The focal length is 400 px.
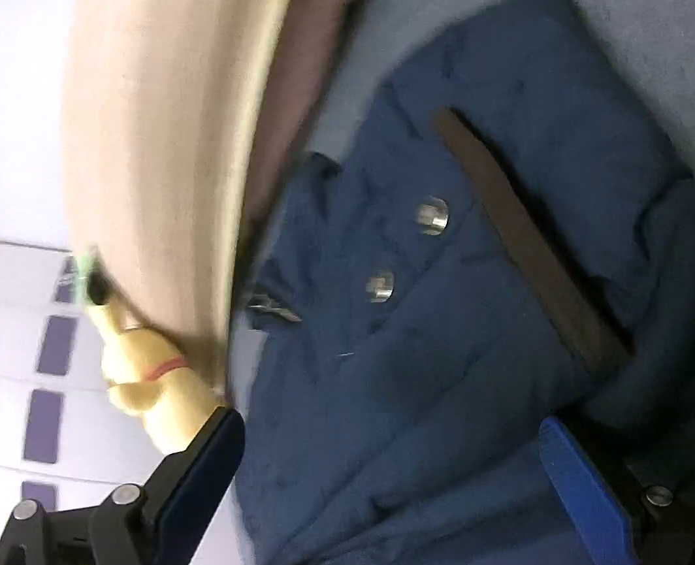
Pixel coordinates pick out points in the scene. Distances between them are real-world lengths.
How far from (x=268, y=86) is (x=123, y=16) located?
0.225m

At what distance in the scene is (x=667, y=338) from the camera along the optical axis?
0.079 metres

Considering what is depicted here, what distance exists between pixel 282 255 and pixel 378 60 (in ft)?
0.633

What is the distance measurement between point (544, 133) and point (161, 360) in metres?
0.690

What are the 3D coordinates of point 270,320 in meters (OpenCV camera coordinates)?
(-0.063, 0.030, 0.327)

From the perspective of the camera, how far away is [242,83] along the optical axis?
428mm

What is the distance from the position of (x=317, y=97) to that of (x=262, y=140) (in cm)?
11.0

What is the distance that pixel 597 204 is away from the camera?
0.340ft

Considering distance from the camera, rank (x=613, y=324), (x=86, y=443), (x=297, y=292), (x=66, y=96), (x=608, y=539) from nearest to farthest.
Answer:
(x=608, y=539), (x=613, y=324), (x=297, y=292), (x=66, y=96), (x=86, y=443)

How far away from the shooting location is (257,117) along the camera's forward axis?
1.548 feet

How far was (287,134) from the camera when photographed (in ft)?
1.783

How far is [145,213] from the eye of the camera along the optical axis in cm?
55.3

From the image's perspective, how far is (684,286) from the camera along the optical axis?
78 mm

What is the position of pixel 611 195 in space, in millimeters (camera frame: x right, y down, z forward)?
(77, -27, 99)

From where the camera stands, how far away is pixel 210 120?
0.456 meters

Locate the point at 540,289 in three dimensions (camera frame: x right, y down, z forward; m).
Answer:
(0.056, 0.002, 0.110)

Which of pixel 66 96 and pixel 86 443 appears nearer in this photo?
pixel 66 96

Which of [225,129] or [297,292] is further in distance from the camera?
[225,129]

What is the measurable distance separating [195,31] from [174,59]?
4.4 centimetres

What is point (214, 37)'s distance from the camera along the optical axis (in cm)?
37.7

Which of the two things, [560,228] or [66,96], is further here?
[66,96]

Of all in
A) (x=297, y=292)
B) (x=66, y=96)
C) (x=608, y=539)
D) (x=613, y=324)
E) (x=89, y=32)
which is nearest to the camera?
(x=608, y=539)

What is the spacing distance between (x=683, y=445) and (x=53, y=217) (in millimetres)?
2344
